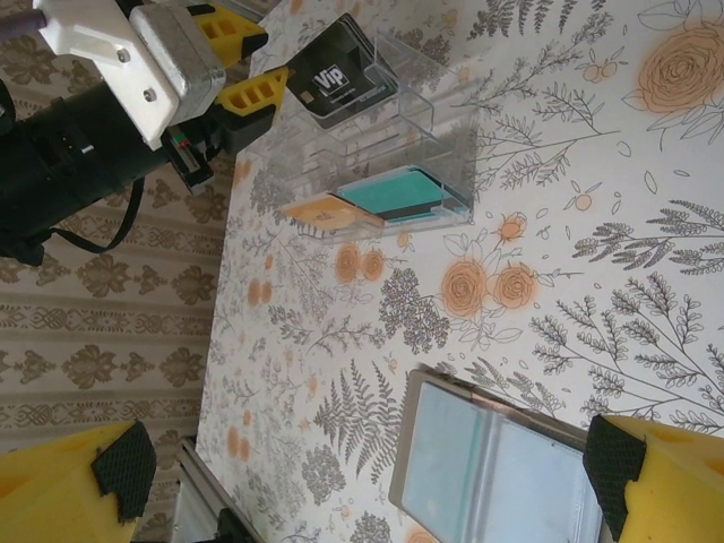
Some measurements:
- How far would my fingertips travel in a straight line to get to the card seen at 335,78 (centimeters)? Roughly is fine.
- 27 centimeters
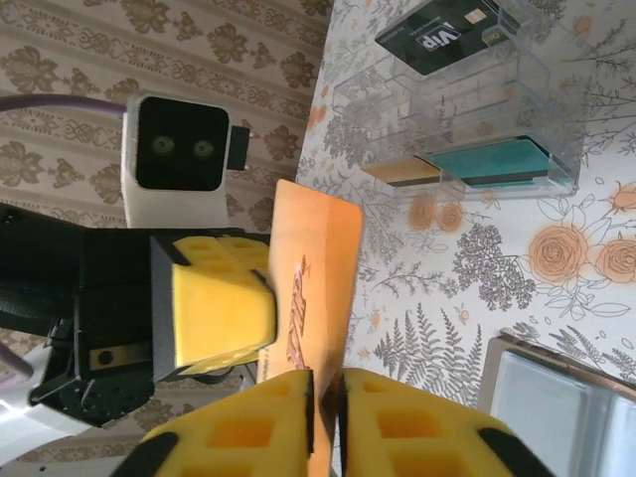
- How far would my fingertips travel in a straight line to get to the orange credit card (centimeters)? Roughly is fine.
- 4 centimeters
